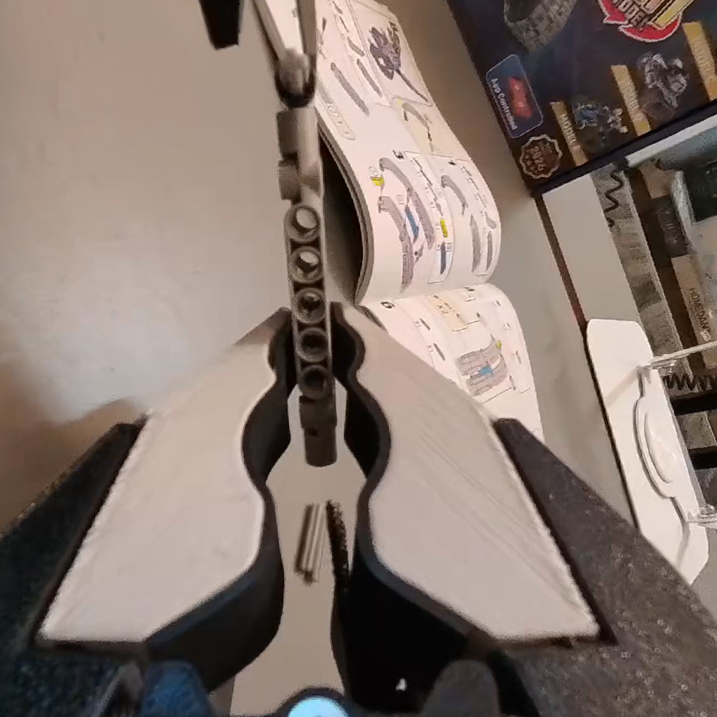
Q1. Which is closer to where the photo was taken from, the spot at (624, 532) or the spot at (394, 105)?
A1. the spot at (624, 532)

Q2. The spot at (672, 63) is how far from the camera? Answer in metres. Roughly is fine.
A2. around 0.37 m

Q3. What is the depth value of the spot at (175, 79)? Answer in metres. Roughly is fine.
A3. around 0.21 m

Q4. The spot at (705, 553) or the spot at (75, 105): which one is farther away from the camera?
A4. the spot at (705, 553)

Q5. depth from camera for the spot at (233, 418)
Answer in metres. Roughly is fine.
A5. around 0.09 m

Q6. The spot at (175, 79) is how far from the spot at (75, 105)? Answer in metres. Roughly is fine.
A6. around 0.05 m

Q7. Can you measure the spot at (233, 418) to the spot at (624, 532)? Answer in metres. Roughly is fine.
A7. around 0.06 m

